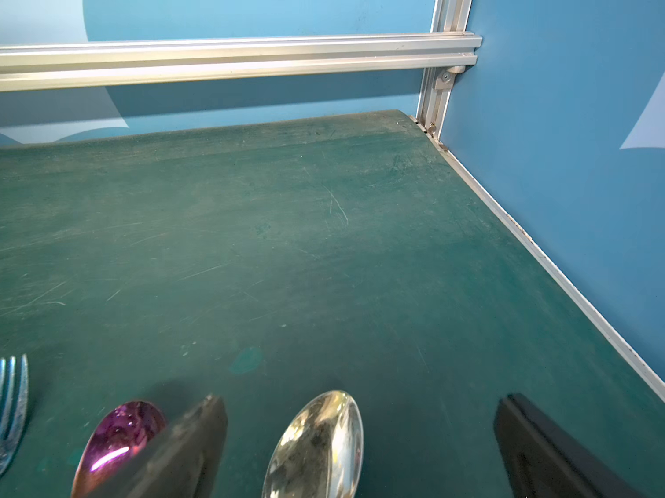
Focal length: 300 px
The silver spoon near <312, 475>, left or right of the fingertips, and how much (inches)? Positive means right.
-1.0
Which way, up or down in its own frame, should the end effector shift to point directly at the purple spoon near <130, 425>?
down
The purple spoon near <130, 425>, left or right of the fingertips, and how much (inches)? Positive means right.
-4.7
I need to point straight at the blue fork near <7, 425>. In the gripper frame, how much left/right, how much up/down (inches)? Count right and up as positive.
-7.5, -2.3
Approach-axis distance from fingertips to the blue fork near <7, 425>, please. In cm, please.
4.0
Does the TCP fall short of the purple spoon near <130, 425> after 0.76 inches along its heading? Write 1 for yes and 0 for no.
1
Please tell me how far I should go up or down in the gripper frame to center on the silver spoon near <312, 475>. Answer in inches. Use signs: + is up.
-2.4
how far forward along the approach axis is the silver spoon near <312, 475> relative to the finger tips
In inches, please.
0.8
